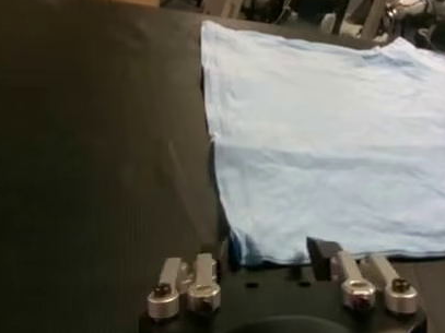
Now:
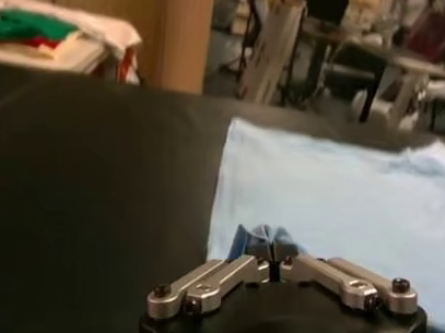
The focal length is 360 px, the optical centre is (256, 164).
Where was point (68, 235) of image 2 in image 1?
[1, 166]
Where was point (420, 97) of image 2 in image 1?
[391, 14]
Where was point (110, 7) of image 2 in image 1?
out of view
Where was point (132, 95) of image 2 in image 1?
[71, 6]
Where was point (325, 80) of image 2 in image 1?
[291, 2]
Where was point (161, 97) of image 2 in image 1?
[107, 9]
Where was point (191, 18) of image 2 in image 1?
out of view
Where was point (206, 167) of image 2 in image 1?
[167, 83]
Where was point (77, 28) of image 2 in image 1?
out of view
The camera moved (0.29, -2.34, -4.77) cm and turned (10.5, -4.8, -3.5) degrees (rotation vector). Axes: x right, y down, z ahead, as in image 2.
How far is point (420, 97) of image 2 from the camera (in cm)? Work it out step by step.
Same point in image 1: (391, 14)
Lens distortion: small
Corrected for the turn = (391, 14) rotated by (-10.5, 4.8, 3.5) degrees = (425, 92)
Disparity in x = 425 - 420 = 5 px, too small to triangulate
Depth ≈ 209.4 cm
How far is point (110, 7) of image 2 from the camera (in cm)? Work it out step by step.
Same point in image 1: out of view, so can't triangulate
Depth ≈ 167.4 cm
